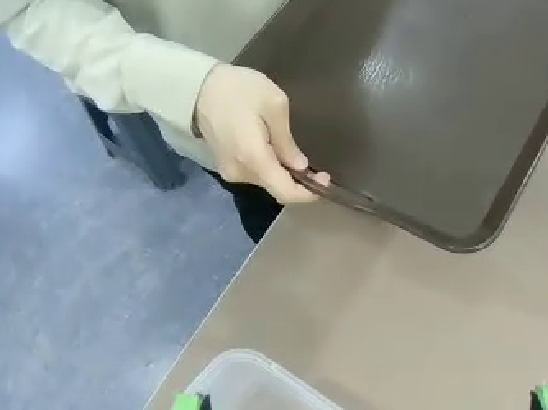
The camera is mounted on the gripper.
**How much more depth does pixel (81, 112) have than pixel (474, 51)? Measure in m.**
1.40 m

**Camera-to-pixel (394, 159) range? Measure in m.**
0.49 m

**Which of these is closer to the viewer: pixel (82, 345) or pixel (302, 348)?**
Pixel (302, 348)

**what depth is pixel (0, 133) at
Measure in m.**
1.95 m

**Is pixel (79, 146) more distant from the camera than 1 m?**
Yes

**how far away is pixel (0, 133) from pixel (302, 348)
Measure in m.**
1.72 m

